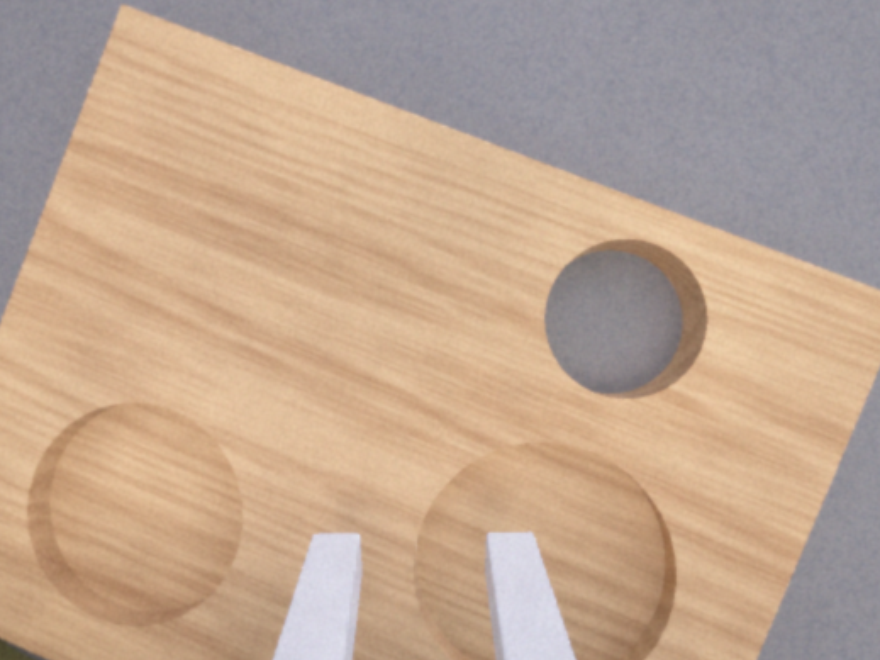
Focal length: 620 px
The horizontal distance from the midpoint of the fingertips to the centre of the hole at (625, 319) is 5.7 cm.
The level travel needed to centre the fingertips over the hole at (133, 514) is 6.3 cm.
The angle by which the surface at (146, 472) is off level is 0°.
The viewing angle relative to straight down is 3°.
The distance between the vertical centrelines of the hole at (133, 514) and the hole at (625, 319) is 11.0 cm.
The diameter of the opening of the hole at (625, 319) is 3.2 cm.
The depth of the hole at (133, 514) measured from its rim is 0.7 cm.
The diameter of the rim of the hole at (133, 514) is 4.8 cm.
